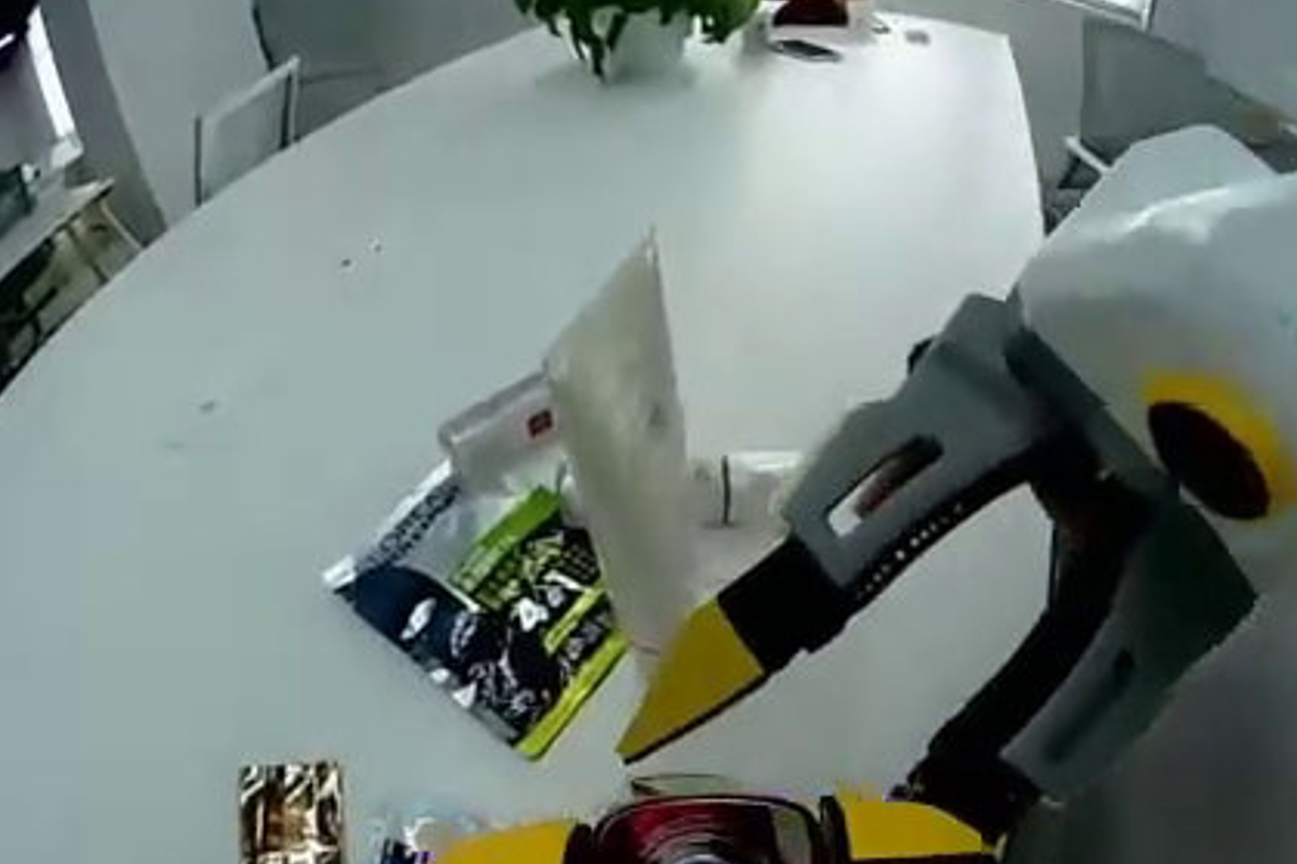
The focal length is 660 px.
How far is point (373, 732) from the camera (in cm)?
26.3
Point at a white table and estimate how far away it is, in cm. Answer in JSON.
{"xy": [252, 537], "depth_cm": 33.6}
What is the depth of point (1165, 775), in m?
0.222
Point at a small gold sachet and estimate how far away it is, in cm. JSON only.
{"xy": [289, 822], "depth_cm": 23.1}
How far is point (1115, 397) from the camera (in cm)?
8.2
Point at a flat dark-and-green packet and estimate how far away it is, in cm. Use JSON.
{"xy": [493, 605], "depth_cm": 29.9}
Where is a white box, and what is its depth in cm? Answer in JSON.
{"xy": [499, 422], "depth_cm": 34.6}
